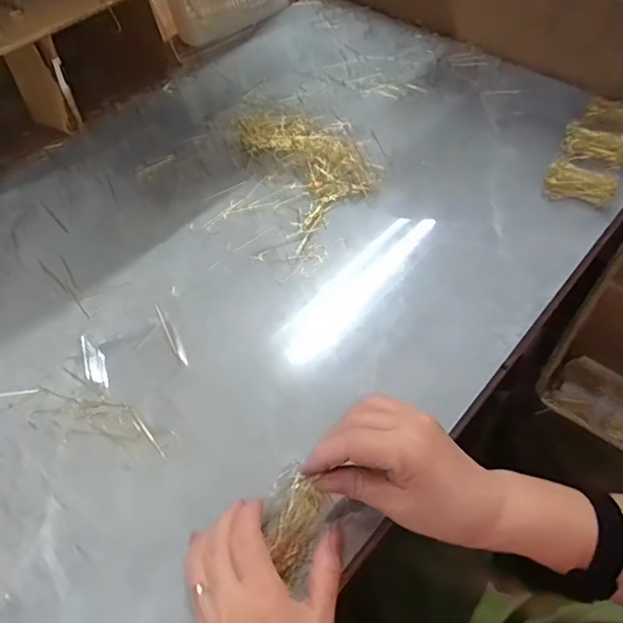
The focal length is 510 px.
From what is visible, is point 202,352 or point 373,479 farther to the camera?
point 202,352

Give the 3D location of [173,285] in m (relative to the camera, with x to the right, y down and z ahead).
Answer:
(-0.136, -0.027, 0.520)

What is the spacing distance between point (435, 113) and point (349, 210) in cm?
21.6

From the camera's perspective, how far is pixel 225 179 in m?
0.61

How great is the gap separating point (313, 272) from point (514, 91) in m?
0.41

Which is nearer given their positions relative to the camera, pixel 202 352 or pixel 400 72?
pixel 202 352

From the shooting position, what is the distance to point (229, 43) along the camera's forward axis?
823mm

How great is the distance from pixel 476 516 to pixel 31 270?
0.49 m

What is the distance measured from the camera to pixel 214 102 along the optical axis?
2.472 ft

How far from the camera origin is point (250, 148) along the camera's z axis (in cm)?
61.0

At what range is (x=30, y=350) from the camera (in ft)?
1.63

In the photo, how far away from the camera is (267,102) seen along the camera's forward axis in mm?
698

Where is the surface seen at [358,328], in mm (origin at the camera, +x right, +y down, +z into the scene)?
(44, 15, 473)

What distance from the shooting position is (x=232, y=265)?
0.53 m

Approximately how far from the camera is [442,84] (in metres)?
0.70

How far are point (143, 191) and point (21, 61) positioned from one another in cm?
21.3

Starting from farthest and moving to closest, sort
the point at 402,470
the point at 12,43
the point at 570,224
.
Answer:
1. the point at 570,224
2. the point at 12,43
3. the point at 402,470

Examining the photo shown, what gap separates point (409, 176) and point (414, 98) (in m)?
0.17

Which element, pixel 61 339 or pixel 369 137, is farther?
pixel 369 137

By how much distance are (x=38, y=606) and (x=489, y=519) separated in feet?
1.04

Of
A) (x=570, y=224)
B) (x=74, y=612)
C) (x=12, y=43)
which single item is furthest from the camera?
(x=570, y=224)

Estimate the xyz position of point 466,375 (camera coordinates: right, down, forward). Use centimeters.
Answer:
(13.8, 5.7, 44.8)

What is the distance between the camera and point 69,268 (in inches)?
21.66
